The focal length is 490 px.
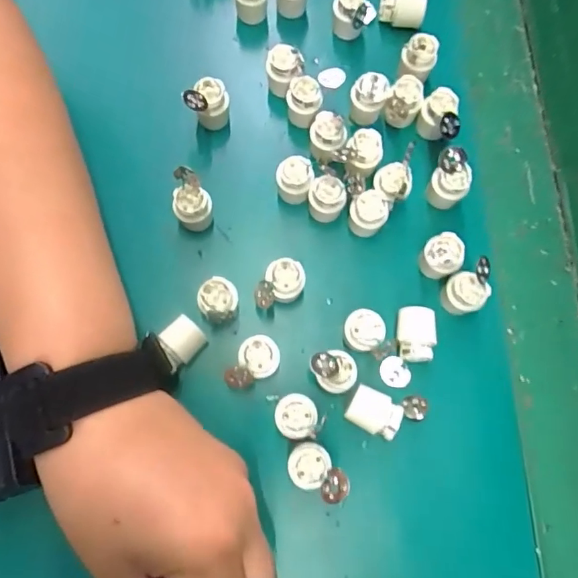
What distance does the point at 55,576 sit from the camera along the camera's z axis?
0.267 meters

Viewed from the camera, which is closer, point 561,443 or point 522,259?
point 561,443

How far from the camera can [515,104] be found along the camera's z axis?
32.3 centimetres

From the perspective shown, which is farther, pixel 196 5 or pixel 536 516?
pixel 196 5

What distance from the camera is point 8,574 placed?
261 mm

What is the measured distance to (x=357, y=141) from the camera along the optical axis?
0.922 feet

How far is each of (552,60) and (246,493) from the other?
1.246 metres

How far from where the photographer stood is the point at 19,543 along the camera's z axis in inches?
10.49

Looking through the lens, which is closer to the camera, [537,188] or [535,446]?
[535,446]

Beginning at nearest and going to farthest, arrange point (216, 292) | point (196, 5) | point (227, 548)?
point (227, 548) < point (216, 292) < point (196, 5)

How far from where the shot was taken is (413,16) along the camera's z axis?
0.319 metres

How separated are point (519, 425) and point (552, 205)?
0.456 ft

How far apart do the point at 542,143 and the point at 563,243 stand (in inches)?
2.67

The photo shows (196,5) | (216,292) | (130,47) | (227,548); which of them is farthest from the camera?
(130,47)

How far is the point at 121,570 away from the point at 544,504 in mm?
215

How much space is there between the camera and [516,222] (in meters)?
0.303

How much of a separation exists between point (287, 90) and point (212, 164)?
6.4cm

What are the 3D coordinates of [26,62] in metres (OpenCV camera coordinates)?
(-0.133, -0.114, 0.247)

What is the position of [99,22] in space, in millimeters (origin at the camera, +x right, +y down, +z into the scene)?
(-154, -216, 397)

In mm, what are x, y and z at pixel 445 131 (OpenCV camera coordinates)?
(91, -92, 284)

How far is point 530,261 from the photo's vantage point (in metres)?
0.296

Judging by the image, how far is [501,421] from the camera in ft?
0.912

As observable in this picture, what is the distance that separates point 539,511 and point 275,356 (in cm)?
16.5
